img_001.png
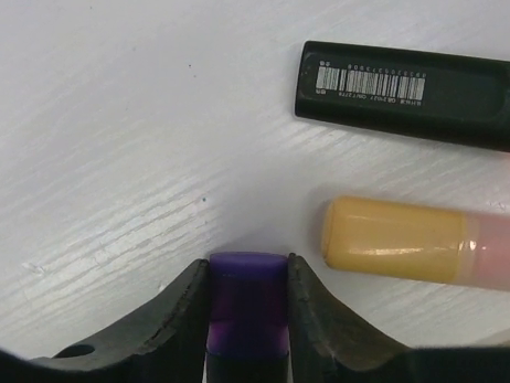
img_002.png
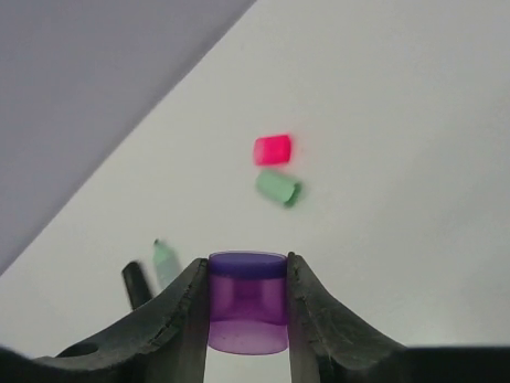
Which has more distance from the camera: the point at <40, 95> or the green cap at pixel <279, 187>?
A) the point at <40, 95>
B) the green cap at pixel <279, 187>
A) the point at <40, 95>
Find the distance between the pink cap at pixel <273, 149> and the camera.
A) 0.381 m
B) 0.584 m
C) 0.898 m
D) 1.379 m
A) 0.381 m
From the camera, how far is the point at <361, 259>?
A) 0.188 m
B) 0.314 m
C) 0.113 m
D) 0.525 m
B) 0.314 m
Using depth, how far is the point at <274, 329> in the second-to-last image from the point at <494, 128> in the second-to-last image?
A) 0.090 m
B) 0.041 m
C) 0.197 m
A) 0.090 m
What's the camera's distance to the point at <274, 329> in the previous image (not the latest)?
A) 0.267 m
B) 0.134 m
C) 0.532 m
B) 0.134 m
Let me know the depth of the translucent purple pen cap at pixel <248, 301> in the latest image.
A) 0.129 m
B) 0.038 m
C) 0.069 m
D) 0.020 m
A) 0.129 m
